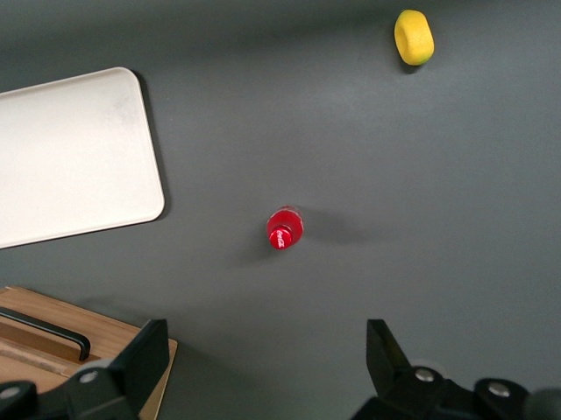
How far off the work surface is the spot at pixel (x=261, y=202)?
Roughly 0 millimetres
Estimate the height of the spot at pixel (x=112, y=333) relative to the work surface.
Roughly 44 millimetres
